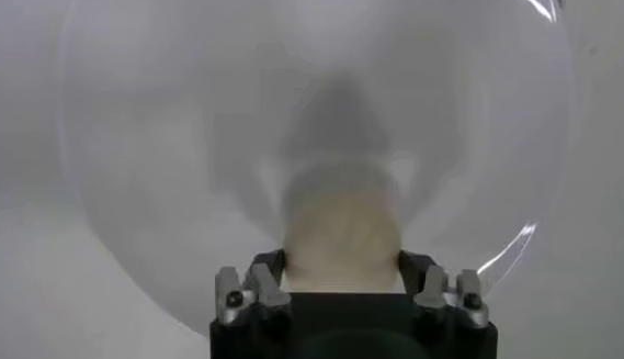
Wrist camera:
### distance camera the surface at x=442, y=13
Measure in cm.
About 23.4 centimeters from the camera.

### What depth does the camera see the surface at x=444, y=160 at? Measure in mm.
Approximately 246 millimeters.

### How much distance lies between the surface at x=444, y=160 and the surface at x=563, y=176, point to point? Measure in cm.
Estimated: 9.0 centimeters.

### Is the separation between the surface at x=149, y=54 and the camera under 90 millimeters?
Nope.

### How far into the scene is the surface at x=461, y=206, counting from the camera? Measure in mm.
250 millimeters, roughly.

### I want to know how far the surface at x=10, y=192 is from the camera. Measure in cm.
I'd say 22.9 centimeters.

